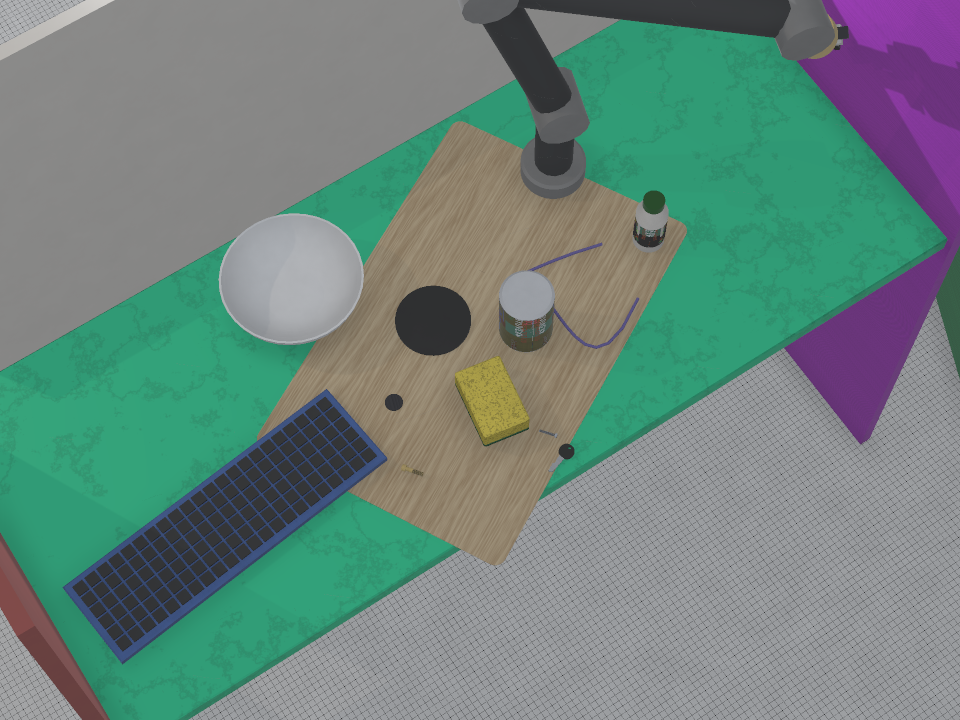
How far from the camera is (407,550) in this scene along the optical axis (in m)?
2.59

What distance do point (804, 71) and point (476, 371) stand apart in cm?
68.7

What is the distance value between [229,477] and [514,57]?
667 mm

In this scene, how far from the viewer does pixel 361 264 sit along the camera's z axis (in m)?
2.69

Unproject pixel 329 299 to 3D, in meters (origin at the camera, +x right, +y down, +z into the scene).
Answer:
(-0.208, -0.083, 2.734)

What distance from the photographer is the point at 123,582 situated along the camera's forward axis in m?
2.56

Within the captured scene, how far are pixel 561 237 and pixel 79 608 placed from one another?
83.1 centimetres

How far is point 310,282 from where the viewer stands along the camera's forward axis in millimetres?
2746

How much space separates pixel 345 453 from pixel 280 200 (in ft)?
2.24

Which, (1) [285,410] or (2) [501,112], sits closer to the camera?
(1) [285,410]

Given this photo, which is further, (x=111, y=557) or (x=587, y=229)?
(x=587, y=229)

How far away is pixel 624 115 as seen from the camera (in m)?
2.86

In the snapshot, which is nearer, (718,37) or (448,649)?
(718,37)

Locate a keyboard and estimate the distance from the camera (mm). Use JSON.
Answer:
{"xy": [224, 525], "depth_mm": 2588}

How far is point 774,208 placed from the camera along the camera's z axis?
2.79 meters

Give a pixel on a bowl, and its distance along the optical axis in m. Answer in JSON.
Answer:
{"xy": [291, 279], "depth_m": 2.748}

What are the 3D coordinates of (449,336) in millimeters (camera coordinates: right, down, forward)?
(-42, -32, 2712)

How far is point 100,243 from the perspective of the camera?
9.726 ft

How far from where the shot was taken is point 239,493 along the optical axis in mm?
2610
